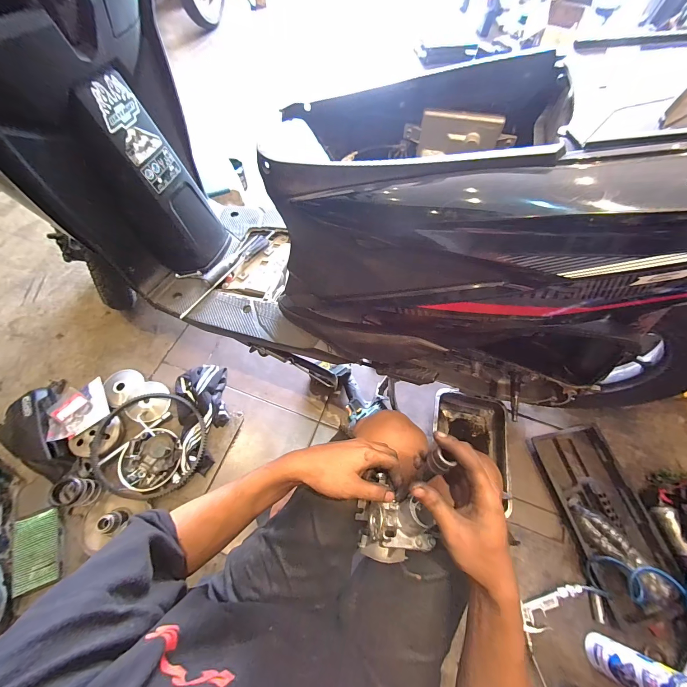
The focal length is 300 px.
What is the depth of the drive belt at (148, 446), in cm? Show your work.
Edges: (89, 446), (206, 446)
Physical span ≈ 31.7 cm
Span in the image = 206 - 89 = 117 px
Depth = focal length · physical span / span in the image = 300 · 31.7 / 117 = 81.3 cm
